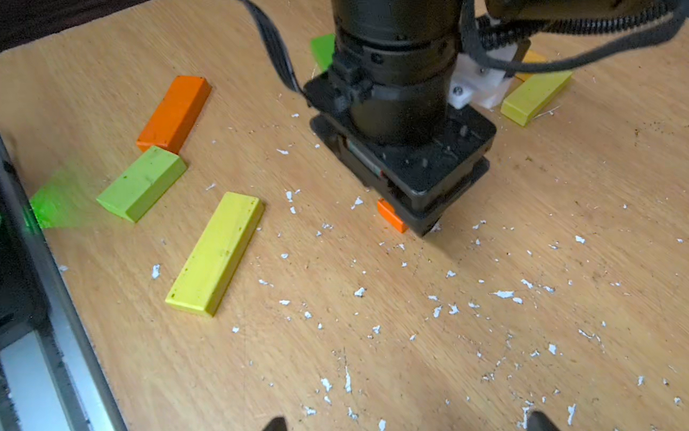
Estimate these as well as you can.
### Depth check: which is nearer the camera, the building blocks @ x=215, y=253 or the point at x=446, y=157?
the point at x=446, y=157

